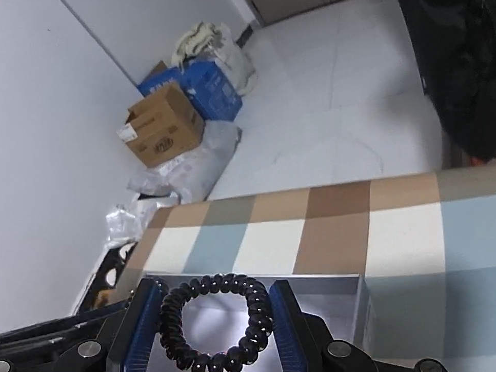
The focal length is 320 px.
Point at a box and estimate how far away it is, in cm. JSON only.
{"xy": [162, 126], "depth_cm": 113.7}
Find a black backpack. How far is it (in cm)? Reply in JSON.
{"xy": [470, 63], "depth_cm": 24.7}
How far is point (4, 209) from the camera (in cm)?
87.5
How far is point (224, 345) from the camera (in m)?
0.243
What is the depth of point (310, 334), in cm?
8.0
